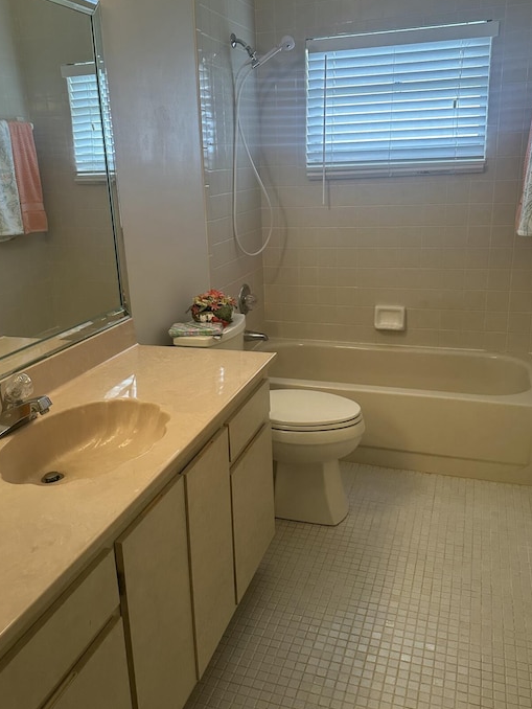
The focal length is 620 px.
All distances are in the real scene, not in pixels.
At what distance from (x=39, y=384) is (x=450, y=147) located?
2419mm

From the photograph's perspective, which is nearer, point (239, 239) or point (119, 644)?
point (119, 644)

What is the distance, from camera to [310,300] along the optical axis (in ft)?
11.9

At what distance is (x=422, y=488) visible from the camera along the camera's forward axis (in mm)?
2824

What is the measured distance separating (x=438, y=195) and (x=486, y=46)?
0.72 metres

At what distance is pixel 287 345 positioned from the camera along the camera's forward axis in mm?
3634

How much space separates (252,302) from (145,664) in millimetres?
2146

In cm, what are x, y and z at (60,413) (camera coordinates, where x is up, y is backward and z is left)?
(-15, -161, 54)

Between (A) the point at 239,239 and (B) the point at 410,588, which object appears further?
(A) the point at 239,239

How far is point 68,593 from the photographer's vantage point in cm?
102

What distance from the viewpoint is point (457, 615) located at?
2047mm

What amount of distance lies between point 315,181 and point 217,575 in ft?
7.76

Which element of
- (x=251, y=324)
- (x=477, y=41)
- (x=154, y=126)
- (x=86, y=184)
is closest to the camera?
(x=86, y=184)

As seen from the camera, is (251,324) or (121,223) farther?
(251,324)

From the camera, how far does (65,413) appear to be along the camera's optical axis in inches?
63.8

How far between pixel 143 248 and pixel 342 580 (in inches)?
55.2

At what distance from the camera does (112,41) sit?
2.01 m

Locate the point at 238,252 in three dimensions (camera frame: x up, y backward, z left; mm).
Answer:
(535, -3227, 143)

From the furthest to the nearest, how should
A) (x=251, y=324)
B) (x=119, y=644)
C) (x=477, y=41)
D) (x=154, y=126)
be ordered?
(x=251, y=324), (x=477, y=41), (x=154, y=126), (x=119, y=644)

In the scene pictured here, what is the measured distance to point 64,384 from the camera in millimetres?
1809

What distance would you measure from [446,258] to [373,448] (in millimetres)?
1101

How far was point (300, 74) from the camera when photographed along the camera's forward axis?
3.29m

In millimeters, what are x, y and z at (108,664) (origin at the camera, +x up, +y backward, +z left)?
(-568, -1145, 290)
